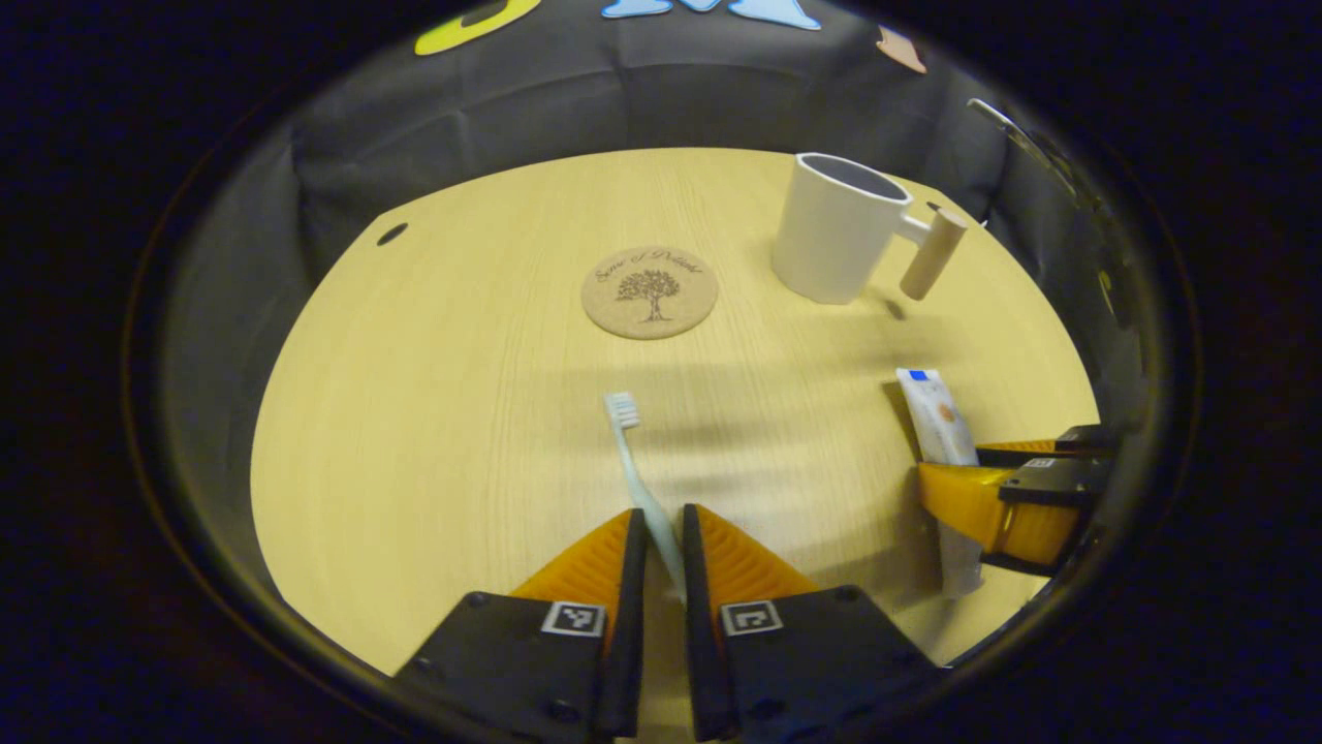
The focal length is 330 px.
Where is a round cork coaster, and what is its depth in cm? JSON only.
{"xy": [649, 287], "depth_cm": 23.4}
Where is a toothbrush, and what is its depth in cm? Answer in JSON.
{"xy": [622, 409], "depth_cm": 18.9}
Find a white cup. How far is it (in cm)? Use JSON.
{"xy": [847, 205], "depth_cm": 15.3}
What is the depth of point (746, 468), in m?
0.173
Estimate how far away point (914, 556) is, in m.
0.136
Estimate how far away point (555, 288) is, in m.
0.242
